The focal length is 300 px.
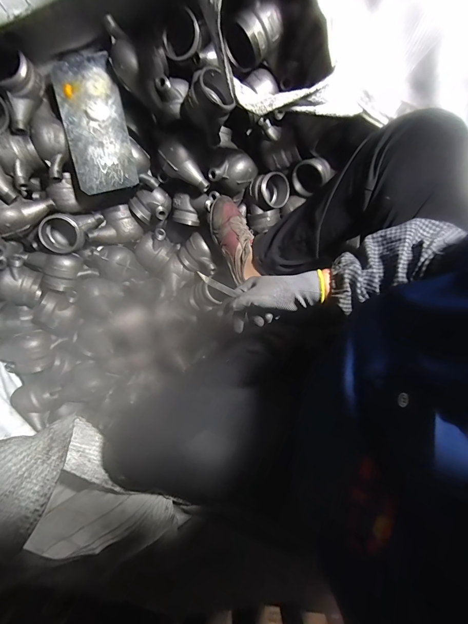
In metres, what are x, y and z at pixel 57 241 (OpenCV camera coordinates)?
(-0.400, -0.159, 0.669)

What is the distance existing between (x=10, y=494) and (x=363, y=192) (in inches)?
21.09

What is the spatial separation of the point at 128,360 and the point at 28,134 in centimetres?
49.1

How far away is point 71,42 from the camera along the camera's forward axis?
0.58 metres

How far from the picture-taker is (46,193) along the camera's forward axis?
62.4 cm

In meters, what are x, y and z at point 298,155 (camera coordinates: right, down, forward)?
(0.133, -0.324, 0.613)

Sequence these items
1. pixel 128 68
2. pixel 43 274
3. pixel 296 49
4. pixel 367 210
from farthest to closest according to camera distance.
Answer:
1. pixel 43 274
2. pixel 296 49
3. pixel 128 68
4. pixel 367 210

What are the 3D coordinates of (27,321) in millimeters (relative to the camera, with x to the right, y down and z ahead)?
(-474, 22, 680)

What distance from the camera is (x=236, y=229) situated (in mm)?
619

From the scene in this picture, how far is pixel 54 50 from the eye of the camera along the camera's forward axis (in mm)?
571

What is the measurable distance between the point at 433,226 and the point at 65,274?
692mm

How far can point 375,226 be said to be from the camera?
464 mm

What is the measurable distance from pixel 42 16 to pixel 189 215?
418mm

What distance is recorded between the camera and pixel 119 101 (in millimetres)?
557

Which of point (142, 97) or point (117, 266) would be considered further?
point (117, 266)

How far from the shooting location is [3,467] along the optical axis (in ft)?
0.93

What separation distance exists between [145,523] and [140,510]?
0.02m

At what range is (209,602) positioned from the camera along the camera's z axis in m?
0.41

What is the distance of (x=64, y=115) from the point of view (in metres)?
0.56

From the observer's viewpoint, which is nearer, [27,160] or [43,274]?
[27,160]

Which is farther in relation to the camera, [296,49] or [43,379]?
[43,379]

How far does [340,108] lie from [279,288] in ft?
1.03

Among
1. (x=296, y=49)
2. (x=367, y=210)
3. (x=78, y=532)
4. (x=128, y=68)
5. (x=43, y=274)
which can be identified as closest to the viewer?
(x=78, y=532)
